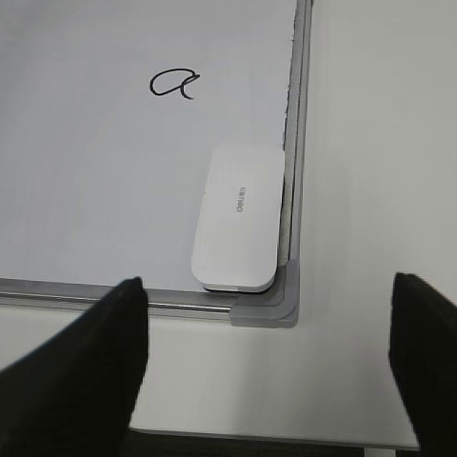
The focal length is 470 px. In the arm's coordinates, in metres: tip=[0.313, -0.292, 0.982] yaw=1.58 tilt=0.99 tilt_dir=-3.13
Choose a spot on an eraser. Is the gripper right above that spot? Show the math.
Eraser: pixel (239, 218)
Going straight down, the gripper lands at: (263, 426)
Offset right in the picture ≈ -0.017 m
Offset up in the picture ≈ 0.141 m
Picture right, in the arm's axes = (cos(yaw), sin(yaw)) = (cos(1.58), sin(1.58)) = (-0.009, 1.000)
Picture up, in the arm's axes = (-sin(yaw), cos(yaw)) = (-1.000, -0.009)
Move = offset right · picture right + offset up · picture up = -0.017 · (-0.009, 1.000) + 0.141 · (-1.000, -0.009) = (-0.141, -0.018) m
Goal = tip + move = (0.313, -0.292) + (-0.141, -0.018) = (0.172, -0.310) m
Distance to move = √((-0.141)² + (-0.018)²) = 0.142 m
Lined up (within 0.02 m)? 0.142 ≥ 0.02, so no
